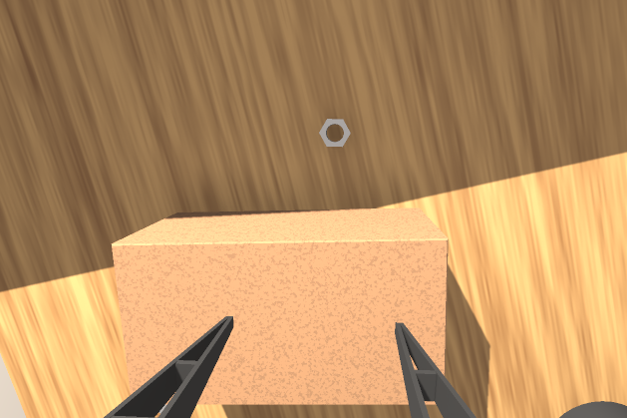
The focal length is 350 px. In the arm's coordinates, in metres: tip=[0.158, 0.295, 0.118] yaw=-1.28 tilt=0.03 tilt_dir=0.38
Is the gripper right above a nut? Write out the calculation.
Nut: at (327, 126)
Going straight down, the gripper lands at: (324, 264)
Error right in the image ≈ -0.004 m
Error up in the image ≈ 0.075 m
Image right, in the arm's axes = (cos(yaw), sin(yaw)) = (cos(-1.28), sin(-1.28)) = (0.287, -0.958)
Image up, in the arm's axes = (-sin(yaw), cos(yaw)) = (0.958, 0.287)
Move = error right × image right + error up × image up = -0.004 × (0.287, -0.958) + 0.075 × (0.958, 0.287) = (0.071, 0.025) m
Target = tip + move = (0.158, 0.295) + (0.071, 0.025) = (0.229, 0.320) m
Distance to move = √(0.071² + 0.025²) = 0.075 m
Lined up (within 0.02 m)? 0.075 ≥ 0.02, so no
